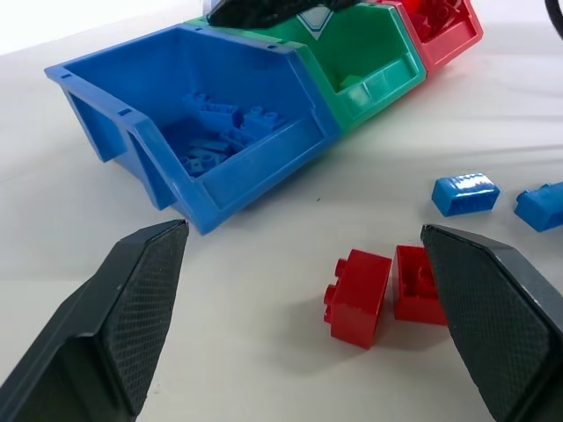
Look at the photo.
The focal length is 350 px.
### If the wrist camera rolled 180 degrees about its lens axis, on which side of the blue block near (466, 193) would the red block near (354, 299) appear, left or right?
right

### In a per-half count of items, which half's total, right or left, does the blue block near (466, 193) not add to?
left

